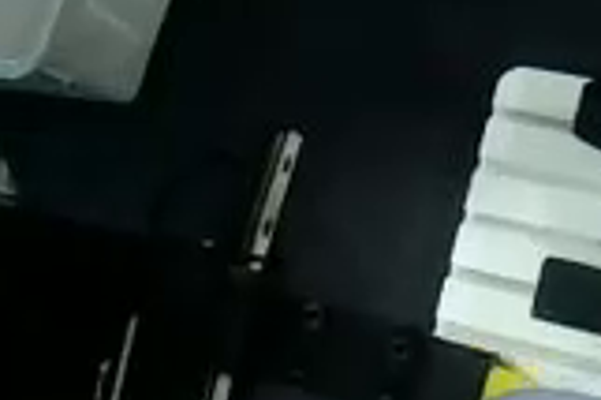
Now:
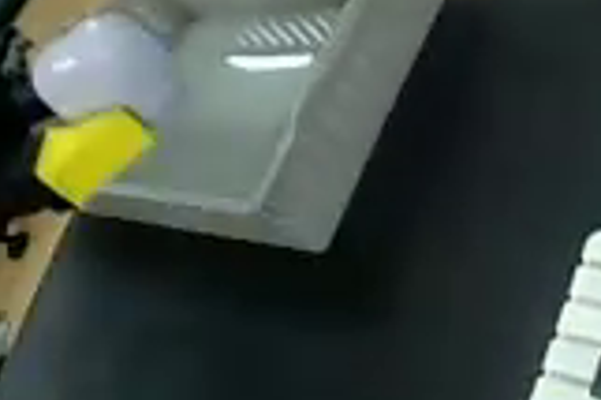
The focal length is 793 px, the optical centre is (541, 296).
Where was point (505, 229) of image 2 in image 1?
[378, 64]
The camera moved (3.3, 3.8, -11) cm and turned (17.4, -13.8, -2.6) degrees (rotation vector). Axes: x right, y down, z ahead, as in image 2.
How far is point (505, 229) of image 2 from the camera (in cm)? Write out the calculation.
In image 1: (378, 64)
Lens distortion: too large to triangulate
Estimated depth: about 42.7 cm
